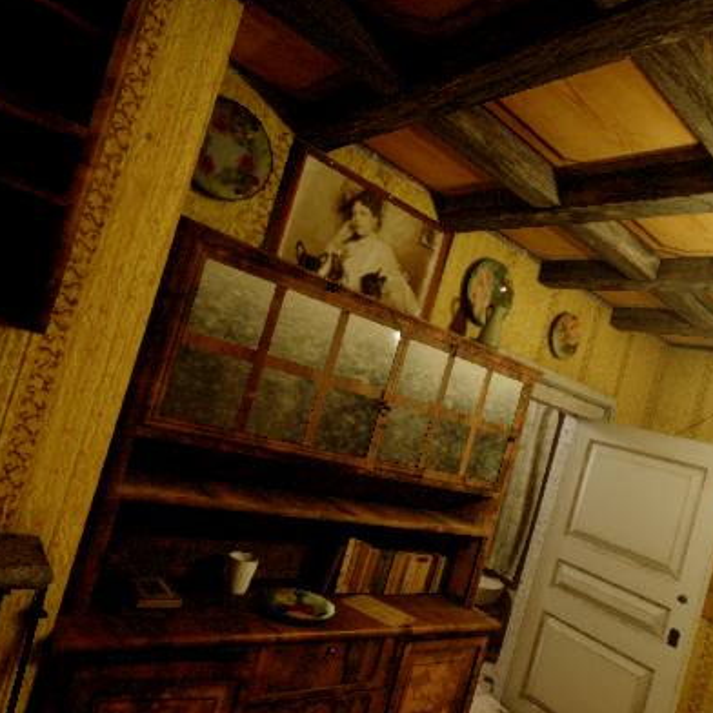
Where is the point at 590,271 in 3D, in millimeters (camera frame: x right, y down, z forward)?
(1322, -474, 3156)

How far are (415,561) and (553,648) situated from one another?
1577 millimetres

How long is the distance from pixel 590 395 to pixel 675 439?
0.63m

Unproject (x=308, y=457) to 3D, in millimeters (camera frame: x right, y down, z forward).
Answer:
(-165, 374, 2154)

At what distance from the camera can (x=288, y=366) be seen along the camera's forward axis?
6.89 feet

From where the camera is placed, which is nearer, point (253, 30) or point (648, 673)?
point (253, 30)

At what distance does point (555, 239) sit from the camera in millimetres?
3049

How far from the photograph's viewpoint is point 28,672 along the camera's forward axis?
5.54 ft

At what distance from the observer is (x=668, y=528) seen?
320cm

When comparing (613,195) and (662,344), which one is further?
(662,344)

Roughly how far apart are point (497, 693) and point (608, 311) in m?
2.81

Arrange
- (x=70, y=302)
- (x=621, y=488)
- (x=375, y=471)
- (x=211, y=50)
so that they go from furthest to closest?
(x=621, y=488) > (x=375, y=471) > (x=211, y=50) > (x=70, y=302)

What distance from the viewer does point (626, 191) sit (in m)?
2.10

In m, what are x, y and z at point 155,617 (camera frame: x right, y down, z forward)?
(-0.63, 0.84, 1.94)

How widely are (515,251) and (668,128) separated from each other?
61.1 inches

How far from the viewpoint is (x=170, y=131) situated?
1.76 meters

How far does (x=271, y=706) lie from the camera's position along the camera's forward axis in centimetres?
205

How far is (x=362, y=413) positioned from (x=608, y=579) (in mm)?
2276

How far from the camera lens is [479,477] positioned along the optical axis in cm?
272

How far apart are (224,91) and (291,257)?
0.66 meters

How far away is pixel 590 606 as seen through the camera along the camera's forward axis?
3.47 meters

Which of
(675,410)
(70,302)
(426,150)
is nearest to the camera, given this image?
(70,302)

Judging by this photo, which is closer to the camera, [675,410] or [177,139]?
[177,139]
